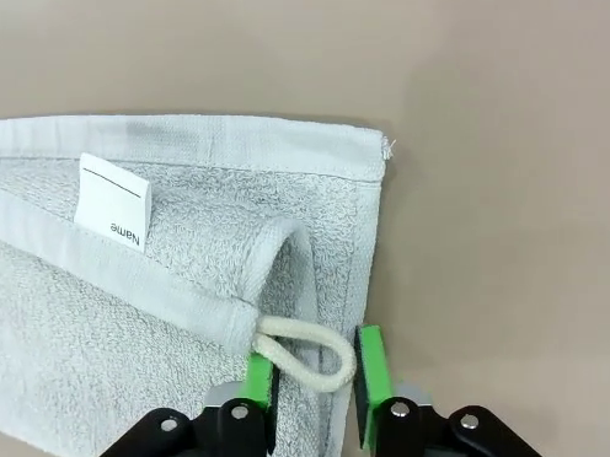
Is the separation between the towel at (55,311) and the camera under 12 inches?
Yep.
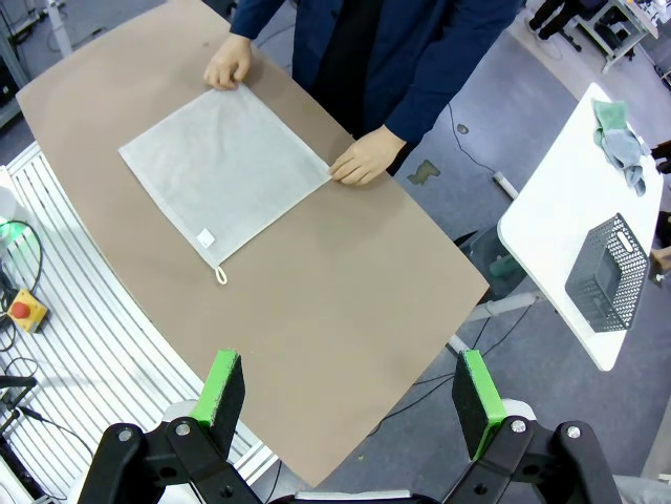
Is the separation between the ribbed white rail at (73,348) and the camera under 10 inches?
Nope.
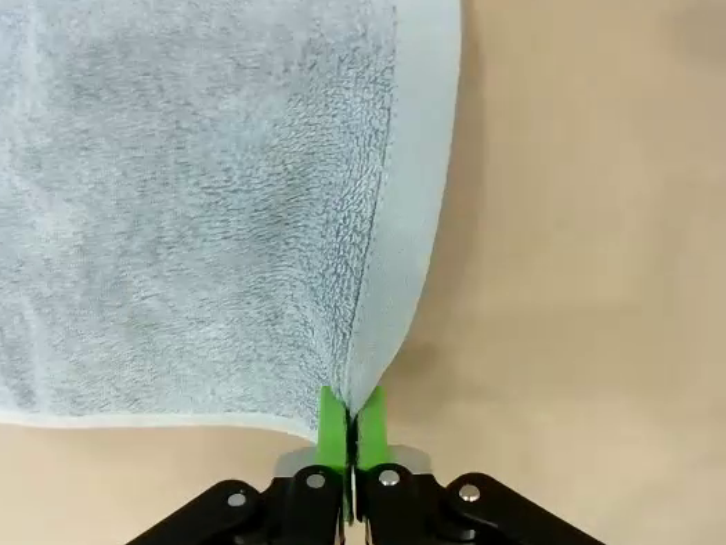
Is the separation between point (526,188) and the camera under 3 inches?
Nope.
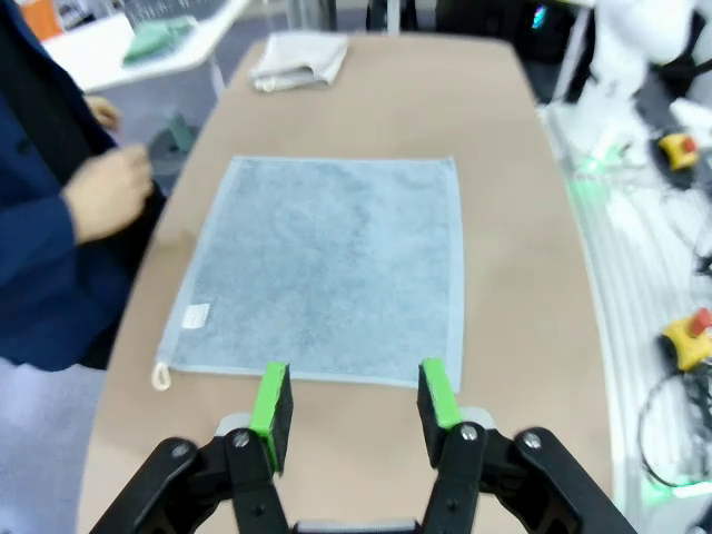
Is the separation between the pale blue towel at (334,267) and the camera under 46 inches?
Yep.
